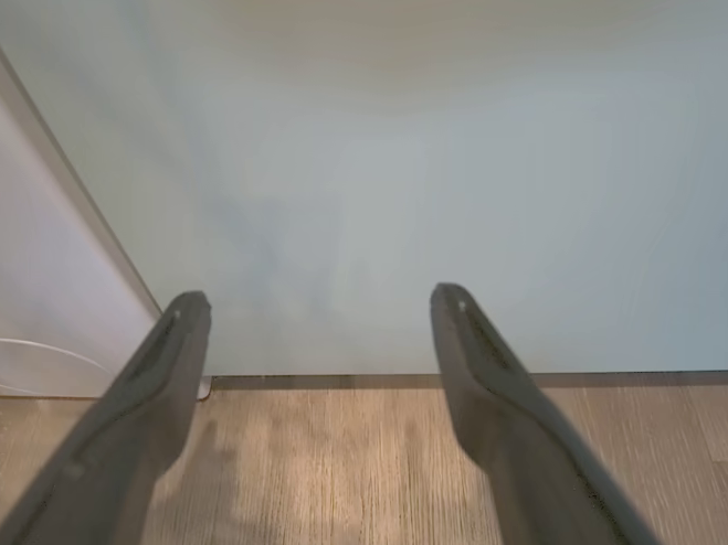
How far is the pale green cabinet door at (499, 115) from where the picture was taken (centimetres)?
Depth: 17.2 cm.

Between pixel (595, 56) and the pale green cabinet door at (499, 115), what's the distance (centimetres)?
Roughly 3.1 cm.

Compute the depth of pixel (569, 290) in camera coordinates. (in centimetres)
It's roughly 27.4 cm from the lens.

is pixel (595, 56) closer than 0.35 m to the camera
yes

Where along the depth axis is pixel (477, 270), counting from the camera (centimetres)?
25.3 cm from the camera.

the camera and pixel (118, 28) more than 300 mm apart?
no

